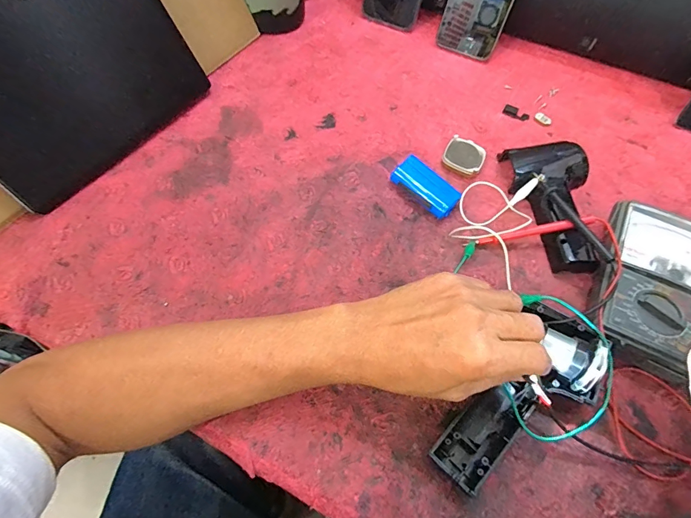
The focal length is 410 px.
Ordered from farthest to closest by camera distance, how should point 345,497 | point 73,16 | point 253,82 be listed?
1. point 253,82
2. point 73,16
3. point 345,497

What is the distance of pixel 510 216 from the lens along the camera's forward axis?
0.41m

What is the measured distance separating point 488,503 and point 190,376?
224 millimetres

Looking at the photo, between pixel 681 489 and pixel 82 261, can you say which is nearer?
pixel 681 489

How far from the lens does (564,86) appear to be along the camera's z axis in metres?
0.52

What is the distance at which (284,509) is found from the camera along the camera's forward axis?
2.887 feet

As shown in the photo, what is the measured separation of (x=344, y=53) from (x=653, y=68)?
0.39 m

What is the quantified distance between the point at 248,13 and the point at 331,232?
0.33 metres

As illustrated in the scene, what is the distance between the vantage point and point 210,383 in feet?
0.87

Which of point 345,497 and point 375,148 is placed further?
point 375,148

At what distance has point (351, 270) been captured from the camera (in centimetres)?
35.9

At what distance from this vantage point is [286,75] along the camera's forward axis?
0.50m

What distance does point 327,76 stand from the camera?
50.3 centimetres

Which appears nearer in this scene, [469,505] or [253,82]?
[469,505]

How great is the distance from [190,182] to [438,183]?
0.25m

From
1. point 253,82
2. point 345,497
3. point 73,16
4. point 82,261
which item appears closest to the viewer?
point 345,497

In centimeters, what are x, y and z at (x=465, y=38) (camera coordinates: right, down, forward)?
(15.6, -28.7, 53.0)

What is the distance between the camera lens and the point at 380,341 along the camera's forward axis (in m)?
0.26

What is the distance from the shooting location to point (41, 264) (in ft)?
1.12

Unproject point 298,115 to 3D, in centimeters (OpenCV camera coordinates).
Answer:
(-5.4, -16.4, 46.8)

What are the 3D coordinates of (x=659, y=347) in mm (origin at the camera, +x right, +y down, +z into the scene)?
(241, 67, 312)

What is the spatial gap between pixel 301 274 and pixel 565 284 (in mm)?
241

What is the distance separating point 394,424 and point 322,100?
0.36 meters
